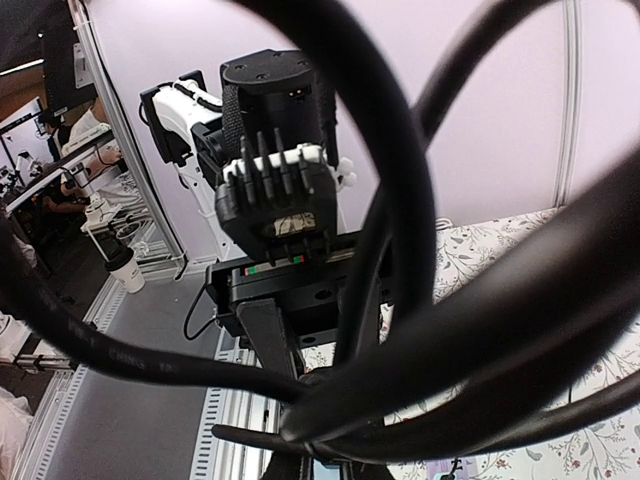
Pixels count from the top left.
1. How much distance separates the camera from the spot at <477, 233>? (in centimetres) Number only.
72
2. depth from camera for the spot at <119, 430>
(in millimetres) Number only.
474
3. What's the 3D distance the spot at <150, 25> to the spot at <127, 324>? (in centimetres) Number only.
67
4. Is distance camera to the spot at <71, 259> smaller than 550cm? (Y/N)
Y.
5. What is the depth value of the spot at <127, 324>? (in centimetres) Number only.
71
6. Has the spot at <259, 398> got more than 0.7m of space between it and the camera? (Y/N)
N.
